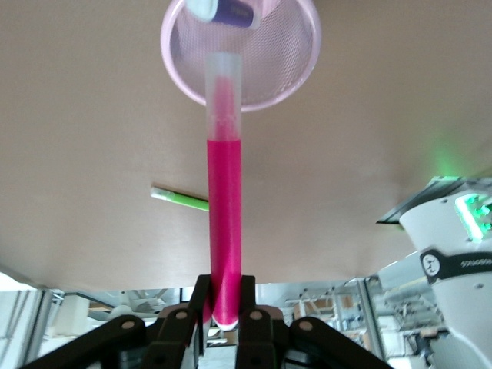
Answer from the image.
Question: Applying a synthetic depth-of-field filter focused right near the lens, which would lose less detail, the pink pen near x=223, y=77 or the green pen near x=161, y=194?
Answer: The pink pen.

Question: Suppose a sheet of paper hides the photo's right half. Would most of the green pen near x=161, y=194 be hidden?
Answer: No.

